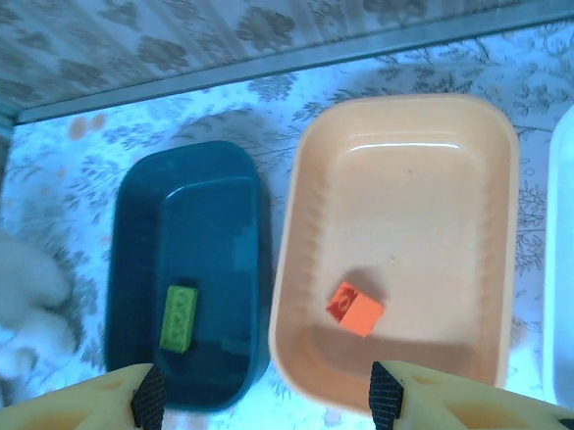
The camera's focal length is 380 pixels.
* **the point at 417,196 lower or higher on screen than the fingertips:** higher
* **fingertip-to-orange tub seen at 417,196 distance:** 28.9 centimetres
